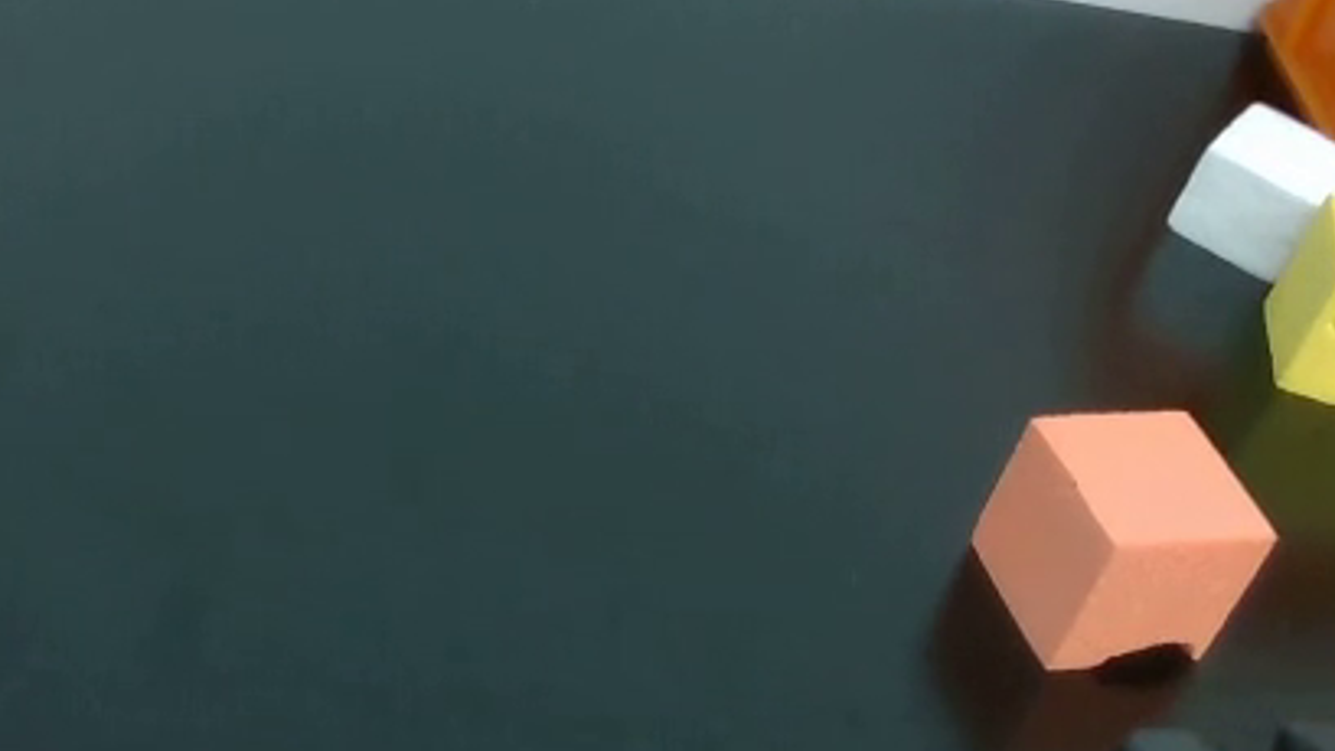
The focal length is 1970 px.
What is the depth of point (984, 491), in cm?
44.9
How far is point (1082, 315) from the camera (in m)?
0.514
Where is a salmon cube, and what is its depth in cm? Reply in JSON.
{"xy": [1117, 533], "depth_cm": 38.7}
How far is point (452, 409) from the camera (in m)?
0.434
